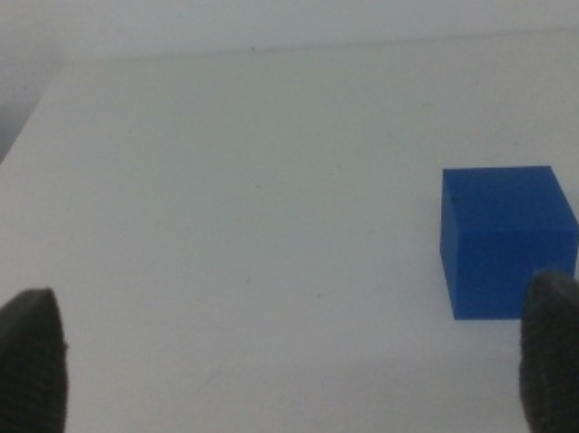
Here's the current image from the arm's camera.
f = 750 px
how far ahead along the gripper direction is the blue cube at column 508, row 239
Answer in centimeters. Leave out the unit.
17.2

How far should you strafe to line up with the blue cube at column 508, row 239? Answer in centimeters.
right by 9.2

